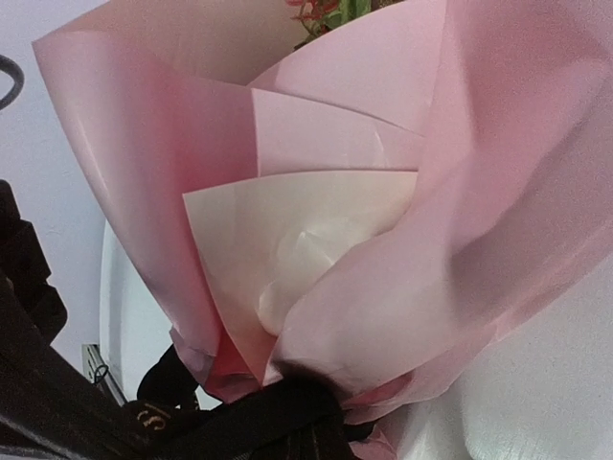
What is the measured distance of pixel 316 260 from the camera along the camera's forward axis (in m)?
0.097

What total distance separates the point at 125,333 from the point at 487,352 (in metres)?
0.447

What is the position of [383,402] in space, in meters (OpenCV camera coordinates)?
(0.025, 0.052, 0.088)

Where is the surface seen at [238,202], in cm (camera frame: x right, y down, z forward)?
(-1.7, -0.8, 9.0)

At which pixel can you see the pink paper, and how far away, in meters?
(326, 220), 0.096 meters

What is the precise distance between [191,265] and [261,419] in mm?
48

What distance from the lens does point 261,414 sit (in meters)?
0.067

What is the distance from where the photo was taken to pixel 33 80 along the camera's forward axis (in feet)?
1.471

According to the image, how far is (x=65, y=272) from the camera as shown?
0.524m

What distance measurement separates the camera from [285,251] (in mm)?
98

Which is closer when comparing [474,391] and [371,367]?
[371,367]

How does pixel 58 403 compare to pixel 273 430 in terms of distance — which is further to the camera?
pixel 273 430

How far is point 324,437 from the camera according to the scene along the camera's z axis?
0.065 metres

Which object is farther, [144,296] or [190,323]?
[144,296]

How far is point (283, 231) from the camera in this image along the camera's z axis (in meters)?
0.097

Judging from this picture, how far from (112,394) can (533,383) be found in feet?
1.830

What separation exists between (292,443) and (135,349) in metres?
0.384

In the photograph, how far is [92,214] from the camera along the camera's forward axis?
56.1 cm
